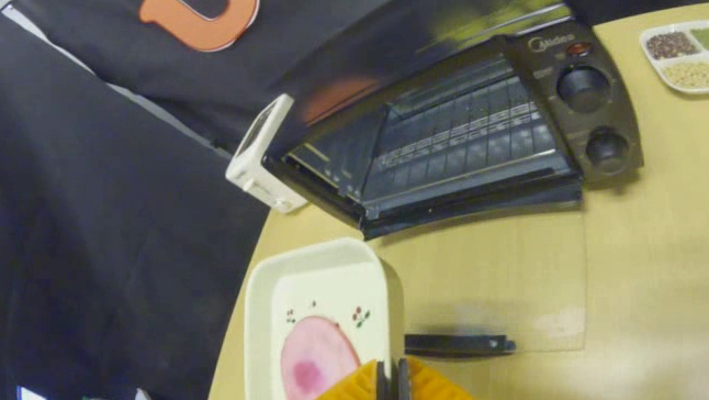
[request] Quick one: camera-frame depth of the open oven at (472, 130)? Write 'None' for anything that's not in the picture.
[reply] Approximately 15.5 inches
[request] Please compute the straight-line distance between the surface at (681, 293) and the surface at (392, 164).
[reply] Approximately 14.4 inches
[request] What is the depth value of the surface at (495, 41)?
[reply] Approximately 7.6 inches
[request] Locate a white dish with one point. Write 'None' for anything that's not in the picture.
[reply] (312, 282)
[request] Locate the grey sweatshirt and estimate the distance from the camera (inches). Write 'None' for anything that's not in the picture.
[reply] None
